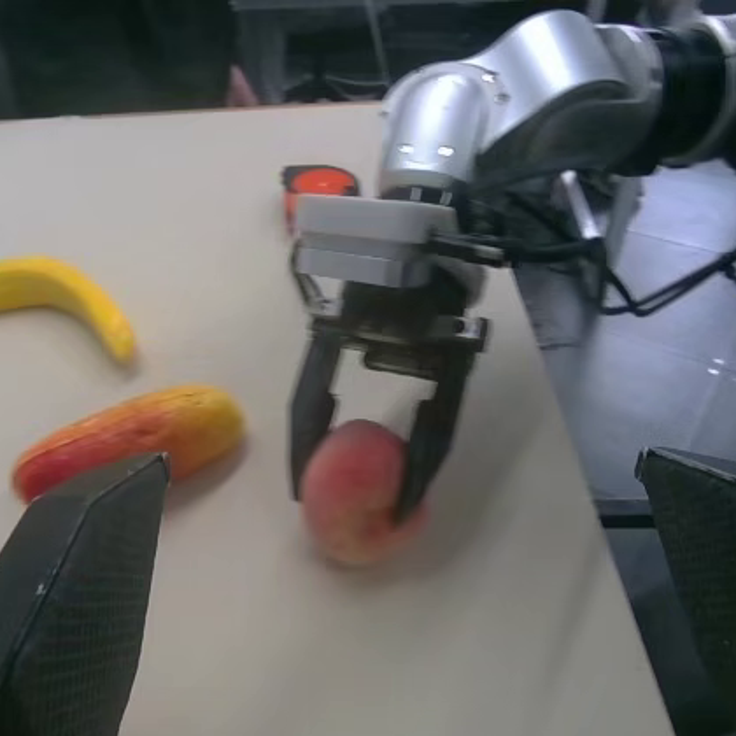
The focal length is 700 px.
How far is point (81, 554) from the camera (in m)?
0.07
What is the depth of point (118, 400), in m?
0.40
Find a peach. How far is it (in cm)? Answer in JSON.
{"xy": [354, 472], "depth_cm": 27.2}
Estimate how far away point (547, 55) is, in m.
0.28
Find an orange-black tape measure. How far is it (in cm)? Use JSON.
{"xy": [319, 179], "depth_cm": 52.4}
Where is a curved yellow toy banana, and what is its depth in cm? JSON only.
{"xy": [23, 281], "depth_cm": 46.0}
